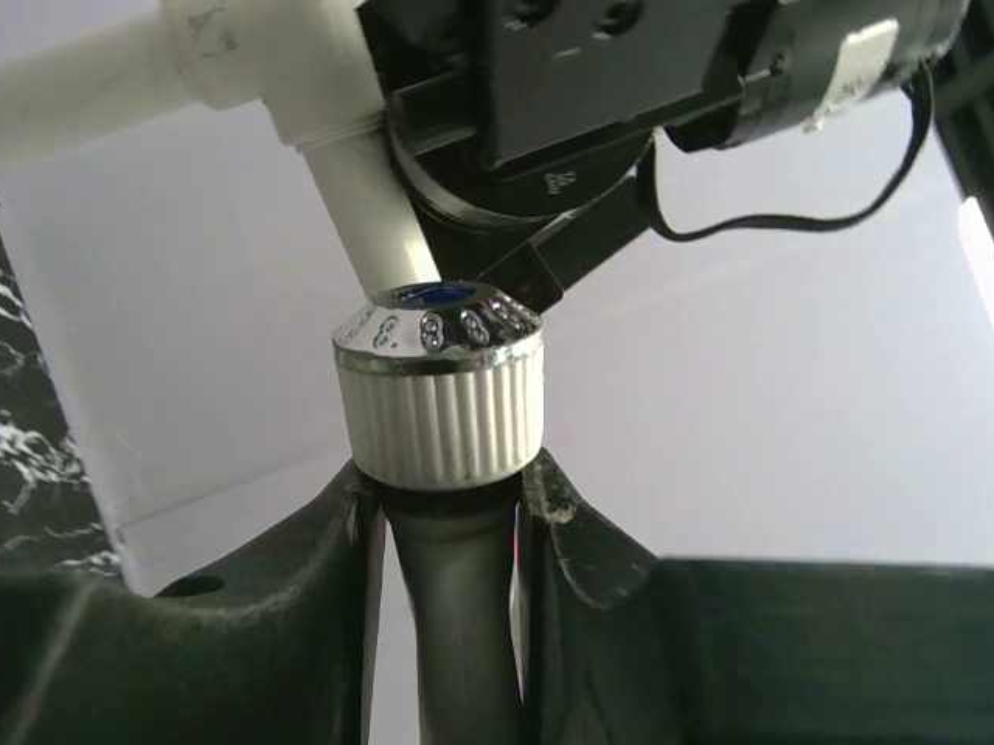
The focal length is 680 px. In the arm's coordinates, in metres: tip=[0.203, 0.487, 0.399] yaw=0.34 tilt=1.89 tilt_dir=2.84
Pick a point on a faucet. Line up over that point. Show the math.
Faucet: pixel (441, 396)
Going straight down, the gripper lands: left of the image
Error right in the image ~ -0.009 m (measured in the arm's xy plane; from this camera angle, the point appears right of the landing spot)
Error up in the image ~ -0.051 m
Image right, in the arm's axes = (cos(yaw), sin(yaw)) = (cos(0.34), sin(0.34)) = (0.943, 0.333)
Image up, in the arm's axes = (-sin(yaw), cos(yaw)) = (-0.333, 0.943)
Move = error right * image right + error up * image up = -0.009 * (0.943, 0.333) + (-0.051) * (-0.333, 0.943) = (0.008, -0.051) m
Target = tip + move = (0.203, 0.487) + (0.008, -0.051) = (0.211, 0.436) m
Length of the move = sqrt(0.008**2 + (-0.051)**2) = 0.052 m
Lined up before the move (within 0.02 m)? 0.052 >= 0.02, so no
